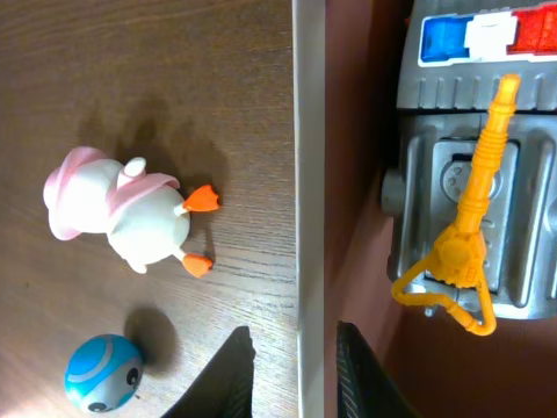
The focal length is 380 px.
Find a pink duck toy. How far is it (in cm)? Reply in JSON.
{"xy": [107, 199], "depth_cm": 24.4}
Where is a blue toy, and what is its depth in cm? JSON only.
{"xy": [105, 366], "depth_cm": 28.7}
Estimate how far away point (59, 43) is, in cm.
30.4
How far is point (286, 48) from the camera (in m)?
0.190
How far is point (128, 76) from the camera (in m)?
0.263
